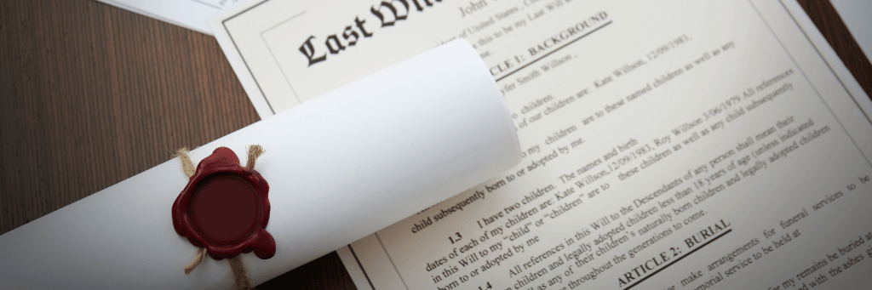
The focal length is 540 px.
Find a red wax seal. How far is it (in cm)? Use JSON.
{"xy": [225, 208], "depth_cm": 17.0}
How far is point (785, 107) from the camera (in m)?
0.215
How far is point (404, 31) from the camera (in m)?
0.217
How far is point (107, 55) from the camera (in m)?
0.220
